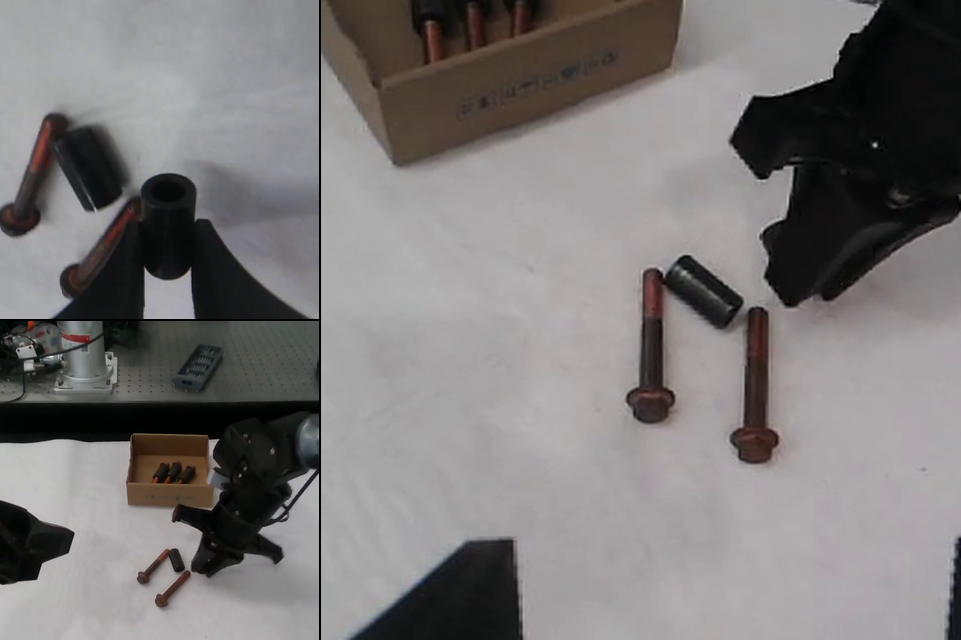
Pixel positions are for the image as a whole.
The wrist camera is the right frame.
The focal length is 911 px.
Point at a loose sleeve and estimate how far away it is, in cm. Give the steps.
Position in the image: (704, 291)
Opposite edges: (671, 266), (733, 317)
Span in pixels = sqrt((733 - 671)^2 + (317 - 266)^2) = 80 px
True span: about 3.5 cm
Distance from the camera = focal length * true span / span in pixels = 911 * 3.5 / 80 = 39.9 cm
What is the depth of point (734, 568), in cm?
35.3
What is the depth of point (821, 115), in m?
0.310
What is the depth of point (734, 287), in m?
0.409
